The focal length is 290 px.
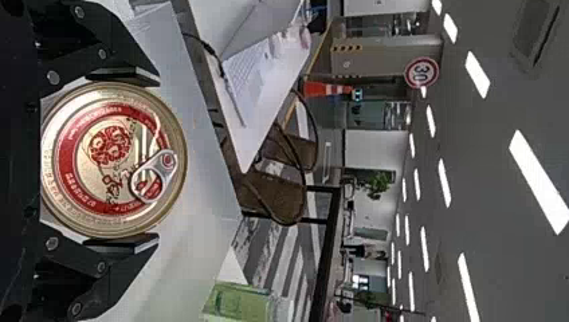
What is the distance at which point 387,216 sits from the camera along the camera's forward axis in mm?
9209

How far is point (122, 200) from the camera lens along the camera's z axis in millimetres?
137

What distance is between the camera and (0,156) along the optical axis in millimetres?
73

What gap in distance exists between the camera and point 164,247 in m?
0.424

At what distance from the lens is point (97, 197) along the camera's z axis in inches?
5.11

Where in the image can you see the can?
[108, 152]

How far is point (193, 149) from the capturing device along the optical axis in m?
0.440
